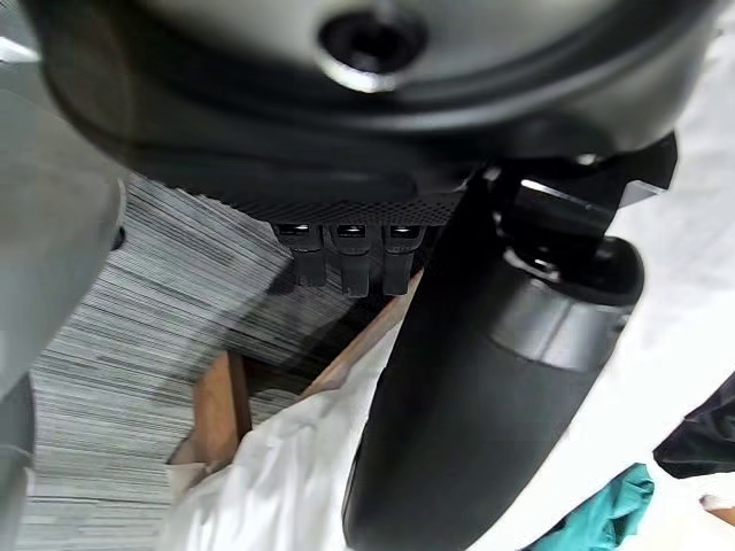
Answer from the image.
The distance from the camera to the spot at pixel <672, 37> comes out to 43 millimetres.
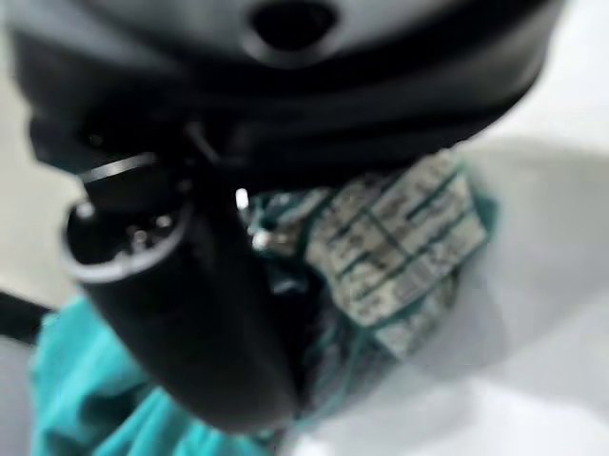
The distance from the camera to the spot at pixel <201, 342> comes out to 74 millimetres.
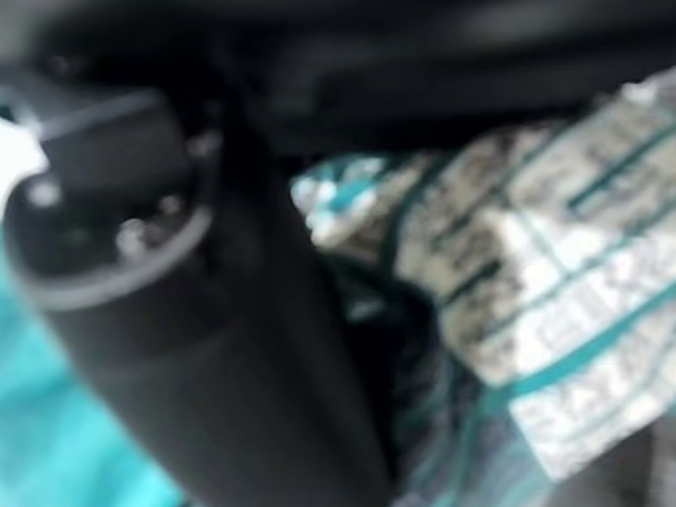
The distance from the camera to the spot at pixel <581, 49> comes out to 63 millimetres.
